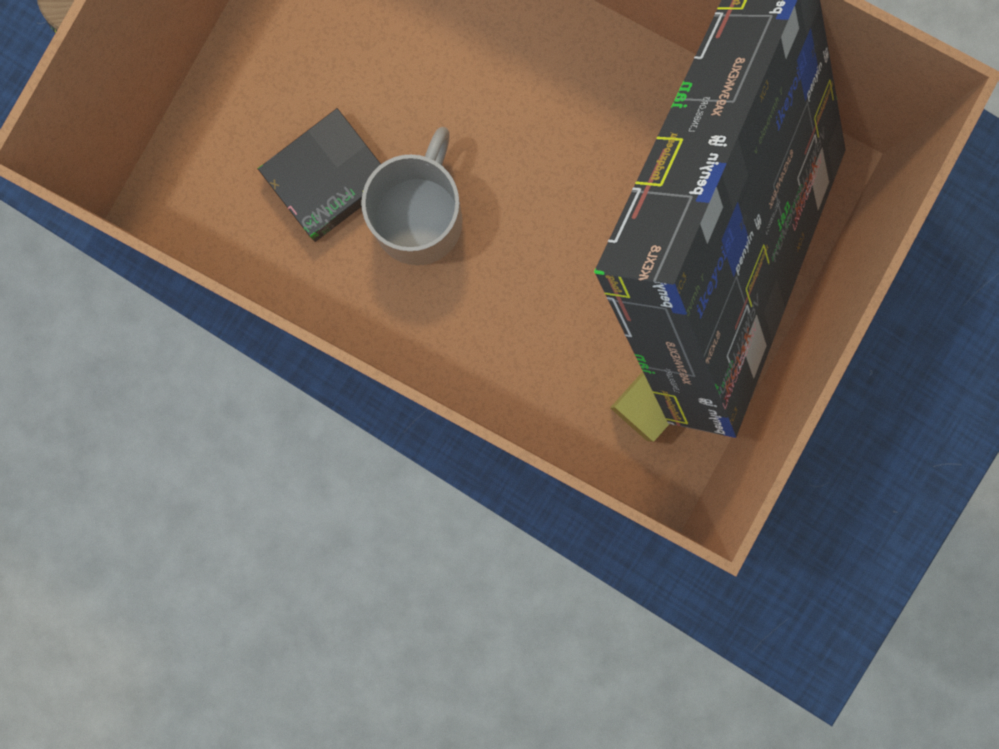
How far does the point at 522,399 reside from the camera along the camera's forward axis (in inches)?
38.68

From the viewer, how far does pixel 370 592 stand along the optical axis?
1822mm

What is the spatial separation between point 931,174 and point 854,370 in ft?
0.792

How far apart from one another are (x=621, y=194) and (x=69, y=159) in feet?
1.527

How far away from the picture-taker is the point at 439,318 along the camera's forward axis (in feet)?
3.235

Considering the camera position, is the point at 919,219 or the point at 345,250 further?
the point at 345,250

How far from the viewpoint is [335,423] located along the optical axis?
1836mm

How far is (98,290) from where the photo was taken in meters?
1.847

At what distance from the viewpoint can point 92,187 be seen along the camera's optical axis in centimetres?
93.7

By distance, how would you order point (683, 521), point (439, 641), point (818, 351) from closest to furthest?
point (818, 351) → point (683, 521) → point (439, 641)

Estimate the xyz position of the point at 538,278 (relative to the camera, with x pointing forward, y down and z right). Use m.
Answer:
(0.988, -0.086, 0.035)

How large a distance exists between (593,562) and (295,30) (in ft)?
1.800

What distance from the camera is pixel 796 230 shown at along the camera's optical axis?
0.843 meters

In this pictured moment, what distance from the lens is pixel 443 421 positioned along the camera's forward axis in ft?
3.230

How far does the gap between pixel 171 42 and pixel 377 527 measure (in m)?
1.041

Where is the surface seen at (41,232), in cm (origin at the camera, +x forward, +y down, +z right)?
(185.2, -23.8, -77.0)

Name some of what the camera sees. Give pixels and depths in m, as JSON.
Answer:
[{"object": "mug", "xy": [415, 205], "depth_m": 0.987}]

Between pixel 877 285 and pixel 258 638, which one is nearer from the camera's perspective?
pixel 877 285
